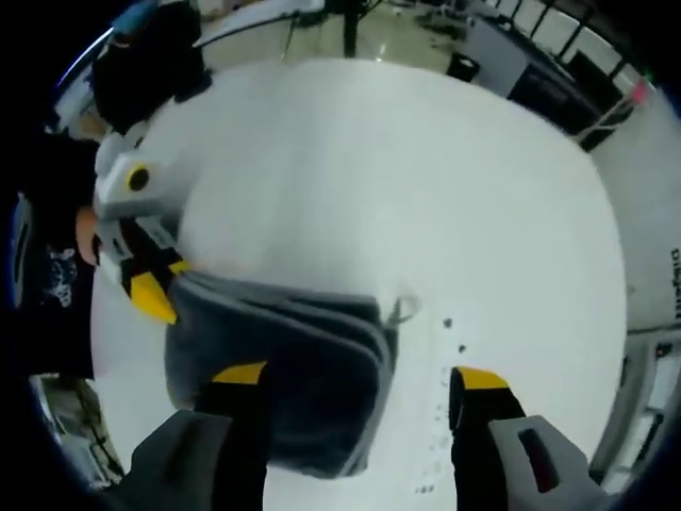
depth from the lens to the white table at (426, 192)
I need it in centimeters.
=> The camera is 24.6 cm from the white table at (426, 192).
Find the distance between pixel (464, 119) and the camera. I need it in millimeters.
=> Its depth is about 285 mm.
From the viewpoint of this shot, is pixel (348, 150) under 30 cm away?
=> yes
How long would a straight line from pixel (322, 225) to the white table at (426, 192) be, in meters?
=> About 0.126 m apart.
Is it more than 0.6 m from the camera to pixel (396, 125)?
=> no
